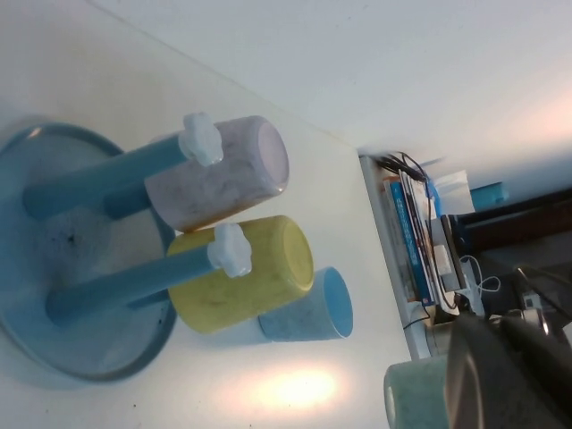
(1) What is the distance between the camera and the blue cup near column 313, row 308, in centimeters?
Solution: 54.8 centimeters
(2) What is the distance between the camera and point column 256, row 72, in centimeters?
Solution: 69.8 centimeters
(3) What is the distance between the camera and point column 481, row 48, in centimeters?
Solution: 79.3 centimeters
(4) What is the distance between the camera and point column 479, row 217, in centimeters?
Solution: 275.4 centimeters
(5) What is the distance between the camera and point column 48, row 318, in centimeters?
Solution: 34.9 centimeters
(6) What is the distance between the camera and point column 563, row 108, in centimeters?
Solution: 120.3 centimeters
